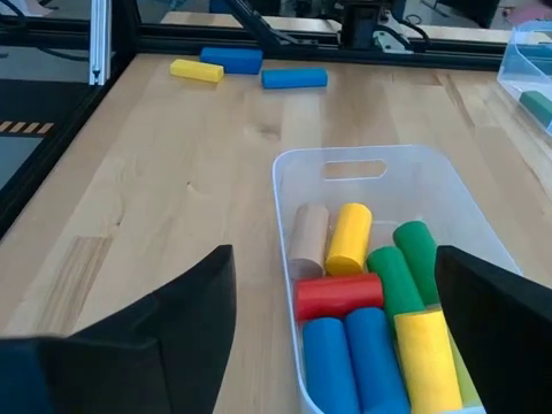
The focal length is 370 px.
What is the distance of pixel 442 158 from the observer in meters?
0.290

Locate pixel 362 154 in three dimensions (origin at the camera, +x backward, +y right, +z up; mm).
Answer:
(-300, 71, 43)

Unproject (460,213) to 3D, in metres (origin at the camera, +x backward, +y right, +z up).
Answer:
(-0.271, 0.139, -0.005)

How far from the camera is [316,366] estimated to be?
0.225 meters

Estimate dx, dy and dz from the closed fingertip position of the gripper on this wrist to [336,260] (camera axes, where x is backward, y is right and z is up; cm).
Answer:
(-17.0, 2.7, -2.2)

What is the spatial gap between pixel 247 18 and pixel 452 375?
53.0 cm

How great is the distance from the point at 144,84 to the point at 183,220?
0.898 feet

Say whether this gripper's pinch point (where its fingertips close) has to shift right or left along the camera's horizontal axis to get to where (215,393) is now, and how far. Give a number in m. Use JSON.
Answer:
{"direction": "left", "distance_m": 0.032}

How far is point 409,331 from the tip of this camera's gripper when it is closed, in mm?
138

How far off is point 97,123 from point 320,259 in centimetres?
33.2

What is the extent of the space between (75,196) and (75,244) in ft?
0.204

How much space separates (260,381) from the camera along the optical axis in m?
0.246

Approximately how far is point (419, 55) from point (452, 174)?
1.224ft

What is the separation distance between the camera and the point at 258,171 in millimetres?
395

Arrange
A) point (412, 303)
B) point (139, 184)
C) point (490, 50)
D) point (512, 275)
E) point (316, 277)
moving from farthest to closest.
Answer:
point (490, 50), point (139, 184), point (316, 277), point (412, 303), point (512, 275)

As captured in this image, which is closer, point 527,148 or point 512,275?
point 512,275

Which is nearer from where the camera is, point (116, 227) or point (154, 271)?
point (154, 271)

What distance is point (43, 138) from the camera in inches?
16.73

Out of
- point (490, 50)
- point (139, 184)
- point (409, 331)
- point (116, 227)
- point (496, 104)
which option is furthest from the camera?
point (490, 50)

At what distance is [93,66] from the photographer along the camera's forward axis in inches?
20.44

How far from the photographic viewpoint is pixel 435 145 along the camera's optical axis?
1.418 ft

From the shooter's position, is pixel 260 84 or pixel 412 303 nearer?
pixel 412 303

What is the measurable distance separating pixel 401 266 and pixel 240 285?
0.125 meters

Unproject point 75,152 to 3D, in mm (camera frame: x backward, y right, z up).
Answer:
(-416, -215, 59)

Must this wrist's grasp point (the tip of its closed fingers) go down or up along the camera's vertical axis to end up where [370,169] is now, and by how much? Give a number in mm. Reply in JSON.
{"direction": "up", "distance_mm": 53}

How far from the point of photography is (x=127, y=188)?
1.235 ft

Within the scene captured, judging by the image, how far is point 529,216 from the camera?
1.154 feet
